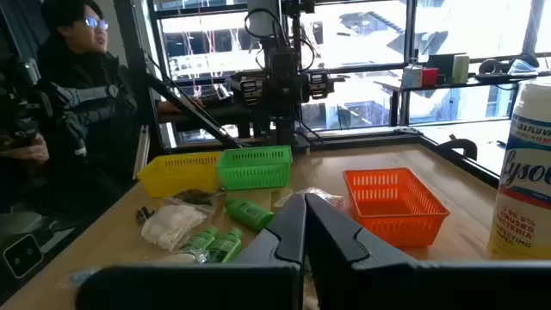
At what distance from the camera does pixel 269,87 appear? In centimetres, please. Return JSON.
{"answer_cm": 55.7}
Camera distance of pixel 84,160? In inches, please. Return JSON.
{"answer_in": 30.5}
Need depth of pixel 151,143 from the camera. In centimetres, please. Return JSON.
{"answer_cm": 73.4}
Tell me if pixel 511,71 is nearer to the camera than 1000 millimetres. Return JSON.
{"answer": false}
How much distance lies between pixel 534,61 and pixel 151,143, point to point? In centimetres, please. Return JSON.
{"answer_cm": 336.0}
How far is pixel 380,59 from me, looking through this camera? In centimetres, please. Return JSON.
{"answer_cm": 351.5}
